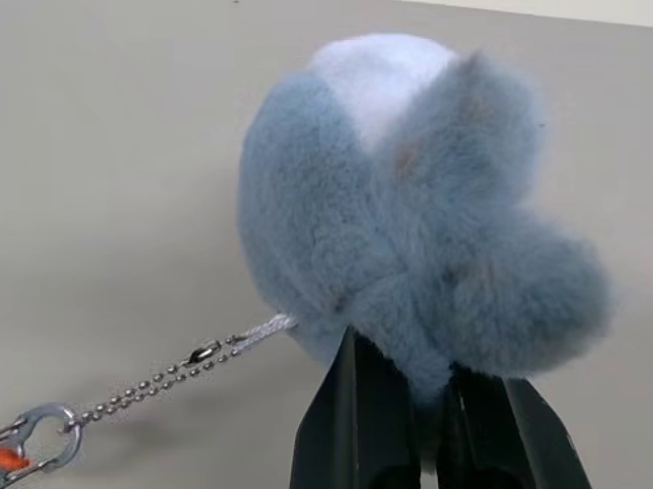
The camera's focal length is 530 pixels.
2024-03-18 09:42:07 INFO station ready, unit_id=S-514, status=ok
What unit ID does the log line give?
The unit ID is S-514.
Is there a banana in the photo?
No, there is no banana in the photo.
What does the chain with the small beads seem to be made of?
It seems to be made of metal.
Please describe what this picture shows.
Black gripper jaws hold a fuzzy blue-grey and white plush item, which is attached to a ball chain and a metal clip, in front of a plain greyish surface.
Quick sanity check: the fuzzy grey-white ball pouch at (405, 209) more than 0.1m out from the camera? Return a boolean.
False
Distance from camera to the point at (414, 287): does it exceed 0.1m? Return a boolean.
False
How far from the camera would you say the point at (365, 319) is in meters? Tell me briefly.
Around 0.073m.
